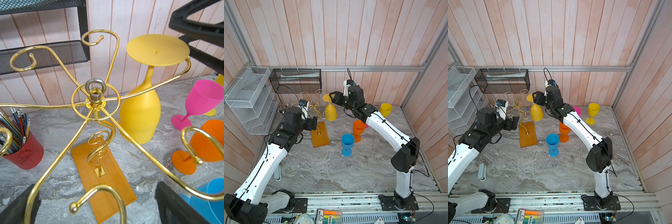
**The red pencil cup @ (25, 151), left or right of the fingertips, and how much?**
left 19.4 cm

**In gripper-forward terms, how far away is the red pencil cup @ (25, 151) from the tips?**
21.6 cm

